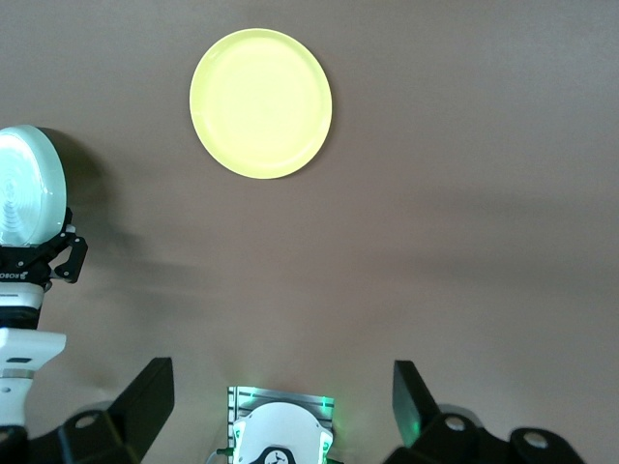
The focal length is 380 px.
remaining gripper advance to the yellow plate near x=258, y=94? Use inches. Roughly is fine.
approx. 14 inches

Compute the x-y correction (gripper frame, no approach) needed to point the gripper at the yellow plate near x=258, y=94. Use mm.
55 millimeters left, 203 millimeters up

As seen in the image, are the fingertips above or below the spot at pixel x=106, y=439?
above

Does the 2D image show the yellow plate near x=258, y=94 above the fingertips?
yes

